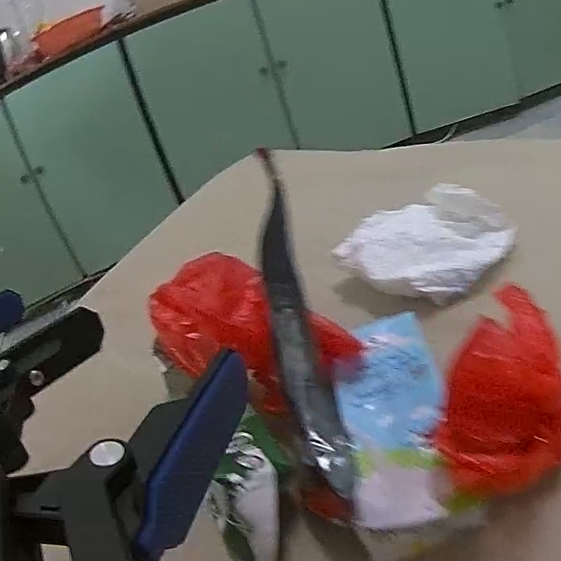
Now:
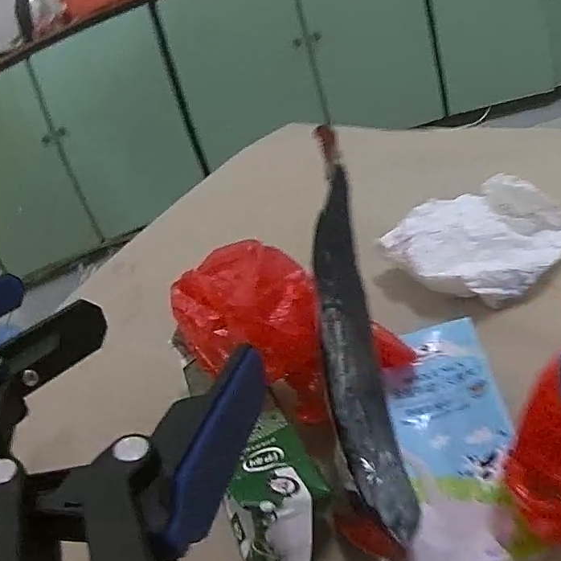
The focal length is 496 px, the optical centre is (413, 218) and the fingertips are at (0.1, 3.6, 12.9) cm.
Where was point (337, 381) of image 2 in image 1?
[292, 372]
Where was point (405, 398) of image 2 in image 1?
[356, 384]
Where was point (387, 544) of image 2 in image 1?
[339, 506]
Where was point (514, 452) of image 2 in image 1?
[446, 421]
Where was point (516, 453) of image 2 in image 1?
[447, 422]
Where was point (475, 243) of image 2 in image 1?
[421, 248]
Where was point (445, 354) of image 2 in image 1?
[392, 344]
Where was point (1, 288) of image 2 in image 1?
[2, 304]
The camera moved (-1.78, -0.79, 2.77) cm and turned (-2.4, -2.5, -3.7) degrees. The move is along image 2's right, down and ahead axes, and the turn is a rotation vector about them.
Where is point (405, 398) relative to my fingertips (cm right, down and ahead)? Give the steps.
In image 1: (356, 384)
Lens distortion: small
Without the rotation = (356, 384) rotated by (2.4, 2.5, 3.7) degrees = (369, 357)
Shift in y = 357 − 398 = -41 px
Pixels from centre = 357 − 218 = 139 px
Depth = (focal length × move down − pixels from centre × move ahead) / shift = (496 × (-0.79) − 139 × 2.77) / (-41) = (-391.84 − 385.03) / (-41) = -776.87 / (-41) = 18.9 cm
Right of the camera ≈ -0.3 cm
Down from the camera ≈ 7.2 cm
Offset = (right, down, depth) − fingertips = (-0.3, 7.2, 18.9) − (0.1, 3.6, 12.9) = (-0.4, 3.6, 6.0) cm
Between the fingers? no
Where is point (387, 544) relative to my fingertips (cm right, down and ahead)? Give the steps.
In image 1: (339, 506)
Lens distortion: too large to triangulate
Estimated depth ≈ 13.8 cm
Right of the camera ≈ -0.8 cm
Down from the camera ≈ 10.8 cm
Offset = (right, down, depth) − fingertips = (-0.8, 10.8, 13.8) − (0.1, 3.6, 12.9) = (-0.9, 7.2, 0.9) cm
Between the fingers? no
